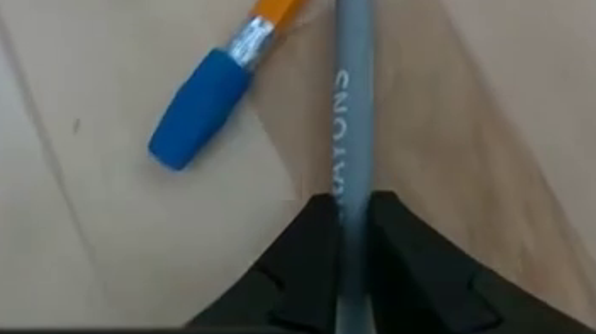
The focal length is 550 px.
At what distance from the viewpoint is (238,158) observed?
0.278ft

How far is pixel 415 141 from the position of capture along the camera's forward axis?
0.084m

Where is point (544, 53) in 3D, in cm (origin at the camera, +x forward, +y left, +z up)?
(8.3, -3.8, 1.8)

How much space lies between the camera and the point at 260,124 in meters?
0.085

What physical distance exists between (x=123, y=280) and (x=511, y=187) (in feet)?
0.200

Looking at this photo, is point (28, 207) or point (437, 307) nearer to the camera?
point (437, 307)

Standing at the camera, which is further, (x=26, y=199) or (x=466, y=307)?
(x=26, y=199)

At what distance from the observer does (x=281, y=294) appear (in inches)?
2.66

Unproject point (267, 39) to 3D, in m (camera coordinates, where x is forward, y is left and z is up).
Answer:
(0.083, 0.005, 0.019)

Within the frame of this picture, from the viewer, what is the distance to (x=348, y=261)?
0.274 feet

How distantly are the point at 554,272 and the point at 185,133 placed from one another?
0.059m

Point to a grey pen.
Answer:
(350, 92)

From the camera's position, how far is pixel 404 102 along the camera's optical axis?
0.084m

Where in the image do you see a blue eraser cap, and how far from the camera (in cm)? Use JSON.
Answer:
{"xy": [206, 109], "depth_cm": 8.2}

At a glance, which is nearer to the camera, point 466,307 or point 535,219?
point 466,307

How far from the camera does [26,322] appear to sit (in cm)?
8.6

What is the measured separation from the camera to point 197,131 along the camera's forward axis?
83mm

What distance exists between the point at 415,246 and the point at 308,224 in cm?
1.5

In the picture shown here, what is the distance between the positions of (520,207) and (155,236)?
5.6 cm
